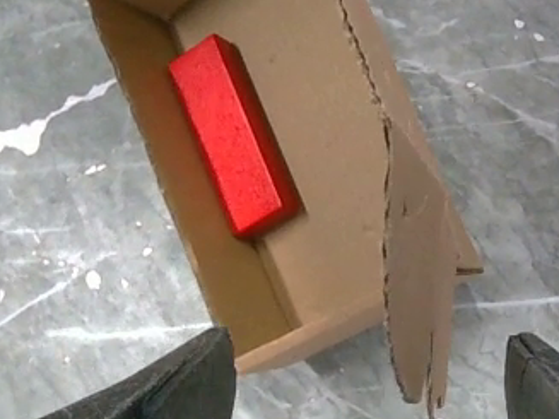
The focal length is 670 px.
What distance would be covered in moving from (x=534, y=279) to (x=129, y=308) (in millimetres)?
183

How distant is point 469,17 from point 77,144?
0.637 ft

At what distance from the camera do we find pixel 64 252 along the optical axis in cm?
33.5

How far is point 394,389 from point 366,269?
0.05 meters

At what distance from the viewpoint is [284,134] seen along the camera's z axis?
12.22 inches

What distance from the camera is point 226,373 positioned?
13.9cm

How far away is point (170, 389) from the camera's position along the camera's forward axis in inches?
4.30

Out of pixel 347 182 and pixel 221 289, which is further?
pixel 347 182

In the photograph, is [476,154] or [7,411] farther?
[7,411]

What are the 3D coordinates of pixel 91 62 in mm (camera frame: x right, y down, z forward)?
(-89, -71, 352)

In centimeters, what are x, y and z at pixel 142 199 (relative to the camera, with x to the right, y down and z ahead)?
(-6.2, -0.4, 32.9)

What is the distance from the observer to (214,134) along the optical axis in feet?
1.00

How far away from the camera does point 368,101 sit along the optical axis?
0.30 meters

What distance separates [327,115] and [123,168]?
101 mm

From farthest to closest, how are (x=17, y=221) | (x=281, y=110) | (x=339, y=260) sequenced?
(x=17, y=221), (x=281, y=110), (x=339, y=260)

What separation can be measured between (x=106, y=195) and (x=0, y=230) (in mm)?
56

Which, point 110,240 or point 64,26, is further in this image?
point 64,26

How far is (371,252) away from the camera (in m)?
0.29

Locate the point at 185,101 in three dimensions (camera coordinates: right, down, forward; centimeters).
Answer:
(-4.0, -4.7, 31.3)

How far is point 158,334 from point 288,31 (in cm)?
15.0

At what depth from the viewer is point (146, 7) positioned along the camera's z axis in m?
0.33

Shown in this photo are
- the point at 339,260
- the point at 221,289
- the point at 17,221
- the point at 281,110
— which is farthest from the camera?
the point at 17,221

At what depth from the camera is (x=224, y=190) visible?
299 mm
